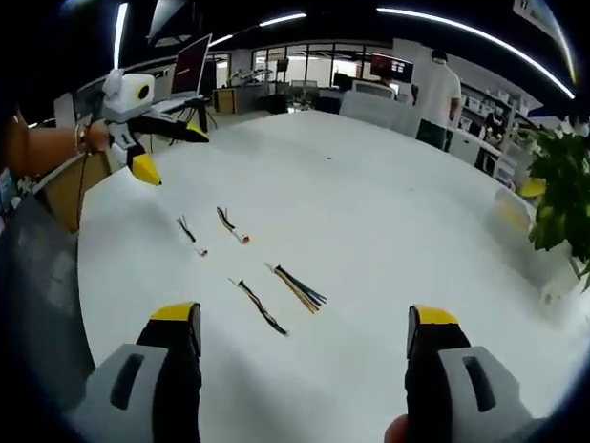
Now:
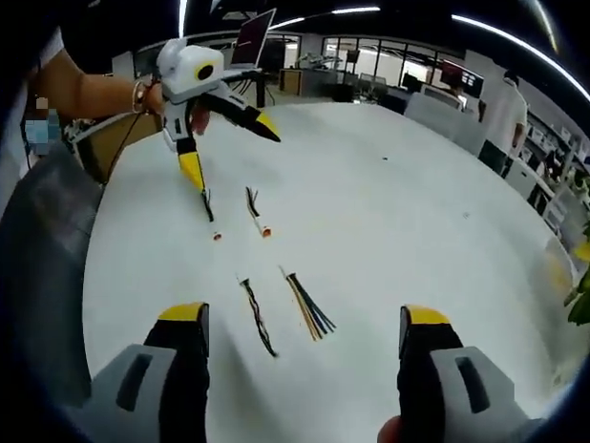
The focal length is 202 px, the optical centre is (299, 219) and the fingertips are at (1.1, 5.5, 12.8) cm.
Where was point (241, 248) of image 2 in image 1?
[227, 258]
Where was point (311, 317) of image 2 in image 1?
[305, 296]
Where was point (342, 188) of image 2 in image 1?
[299, 191]
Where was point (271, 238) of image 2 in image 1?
[251, 243]
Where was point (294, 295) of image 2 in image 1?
[285, 283]
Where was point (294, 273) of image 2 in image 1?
[279, 265]
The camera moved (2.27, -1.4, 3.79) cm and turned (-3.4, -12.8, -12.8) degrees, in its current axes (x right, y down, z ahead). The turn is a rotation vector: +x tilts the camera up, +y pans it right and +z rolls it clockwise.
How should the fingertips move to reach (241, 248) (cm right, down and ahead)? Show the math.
Same point in image 1: (227, 258)
Lens distortion: too large to triangulate
Depth by eye ~ 21.3 cm
Right of the camera ~ -6.4 cm
Down from the camera ~ 3.2 cm
From the fingertips = (right, down, depth) - fingertips = (-6.4, 3.2, 21.3) - (1.1, 5.5, 12.8) = (-7.5, -2.3, 8.5) cm
Between the fingers? no
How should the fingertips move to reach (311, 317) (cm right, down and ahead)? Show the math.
Same point in image 1: (305, 296)
Lens distortion: too large to triangulate
Depth by eye ~ 16.3 cm
Right of the camera ~ 1.1 cm
Down from the camera ~ 8.7 cm
From the fingertips = (right, down, depth) - fingertips = (1.1, 8.7, 16.3) - (1.1, 5.5, 12.8) = (0.0, 3.2, 3.5) cm
Between the fingers? no
